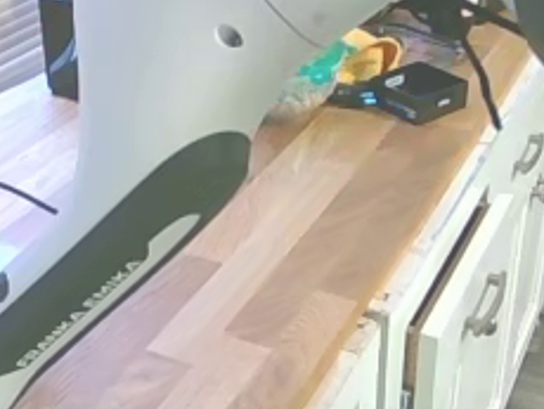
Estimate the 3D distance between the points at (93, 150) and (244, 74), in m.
0.069
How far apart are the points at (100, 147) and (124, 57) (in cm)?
3.9
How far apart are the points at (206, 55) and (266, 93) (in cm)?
4.0
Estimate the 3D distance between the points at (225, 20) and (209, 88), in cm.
2.9
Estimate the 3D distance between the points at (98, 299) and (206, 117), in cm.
9.8
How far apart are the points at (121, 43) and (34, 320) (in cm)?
12.8
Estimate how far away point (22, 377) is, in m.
0.443
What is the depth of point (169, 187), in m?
0.378
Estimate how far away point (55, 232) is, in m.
0.400
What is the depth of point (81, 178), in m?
0.390
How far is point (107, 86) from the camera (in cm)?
37.7
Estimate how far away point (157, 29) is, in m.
0.364
